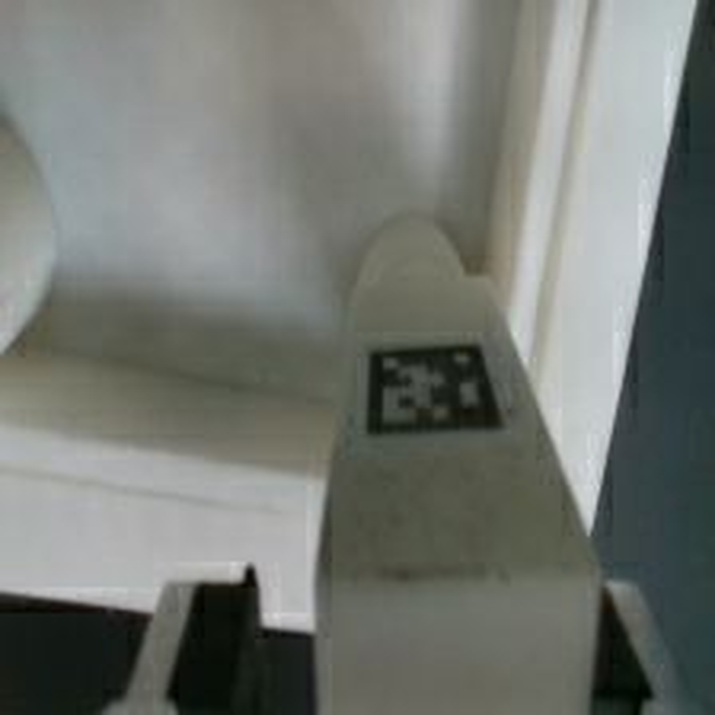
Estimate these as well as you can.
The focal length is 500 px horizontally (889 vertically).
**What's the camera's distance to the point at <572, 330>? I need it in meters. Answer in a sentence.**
From the lens, the point at <572, 330> is about 0.118 metres away.

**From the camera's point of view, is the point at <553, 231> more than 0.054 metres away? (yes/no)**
yes

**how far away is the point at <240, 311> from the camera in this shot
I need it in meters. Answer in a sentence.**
The estimated depth of the point at <240, 311> from the camera is 0.140 metres.

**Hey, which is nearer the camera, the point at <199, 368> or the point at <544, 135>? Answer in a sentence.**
Of the point at <199, 368> and the point at <544, 135>, the one in front from the camera's view is the point at <544, 135>.

